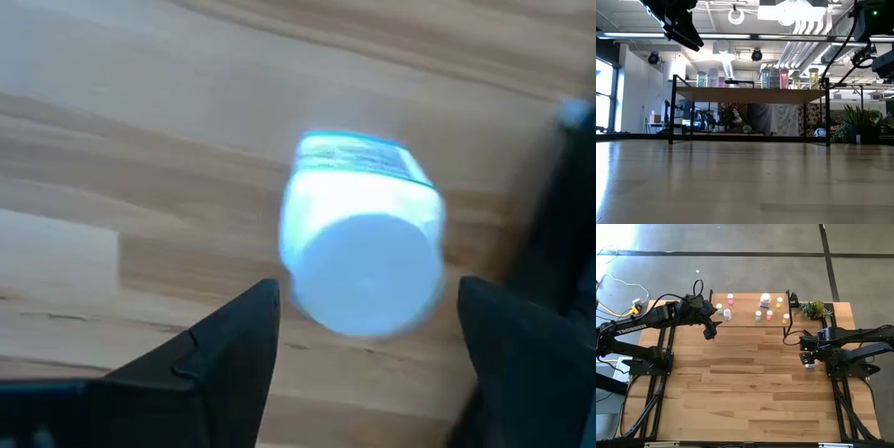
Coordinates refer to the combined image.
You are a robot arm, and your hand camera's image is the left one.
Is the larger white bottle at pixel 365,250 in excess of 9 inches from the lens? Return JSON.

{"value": false}

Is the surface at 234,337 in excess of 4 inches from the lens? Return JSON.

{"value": false}

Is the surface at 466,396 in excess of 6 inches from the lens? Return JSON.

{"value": true}

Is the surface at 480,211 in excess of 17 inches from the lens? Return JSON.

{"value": false}

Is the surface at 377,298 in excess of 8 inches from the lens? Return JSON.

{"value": false}

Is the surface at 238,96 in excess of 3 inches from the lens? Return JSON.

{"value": true}

